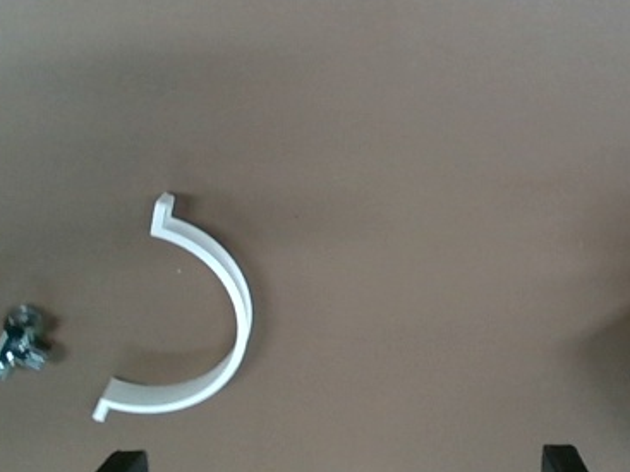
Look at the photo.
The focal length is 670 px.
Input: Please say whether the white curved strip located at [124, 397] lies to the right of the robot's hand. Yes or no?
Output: No.
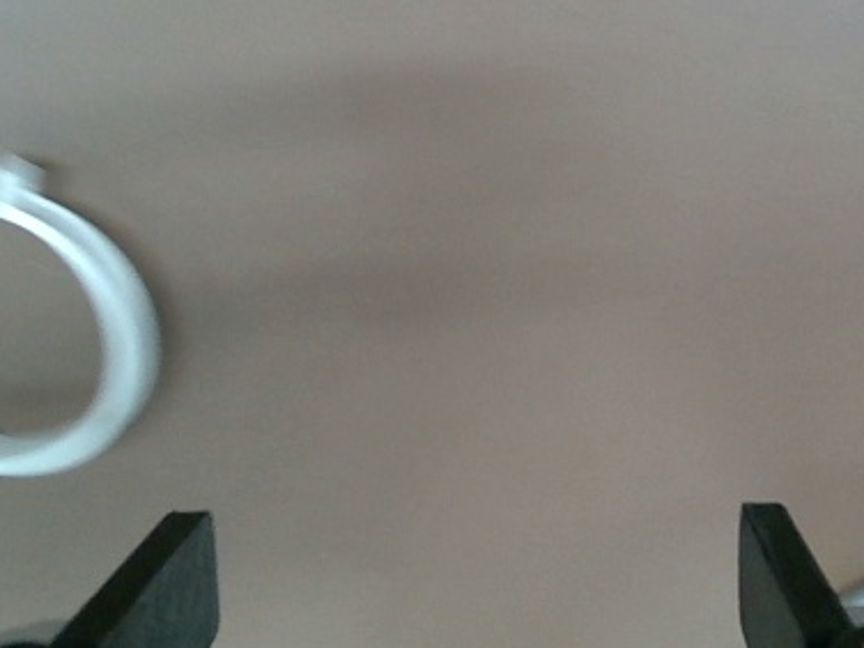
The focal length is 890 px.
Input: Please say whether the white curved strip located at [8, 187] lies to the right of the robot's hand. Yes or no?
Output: No.
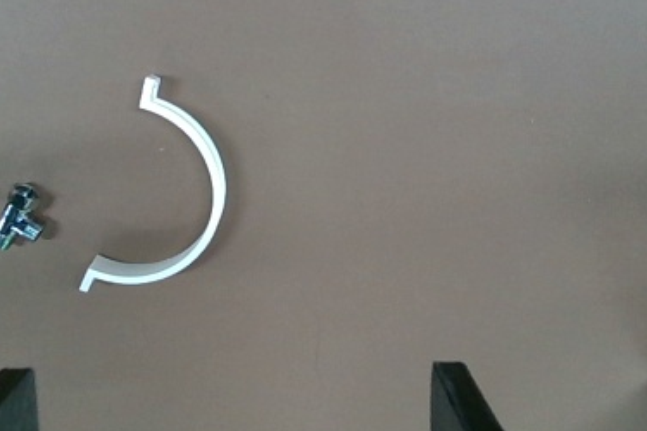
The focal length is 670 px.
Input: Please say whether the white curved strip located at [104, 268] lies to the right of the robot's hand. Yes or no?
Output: No.
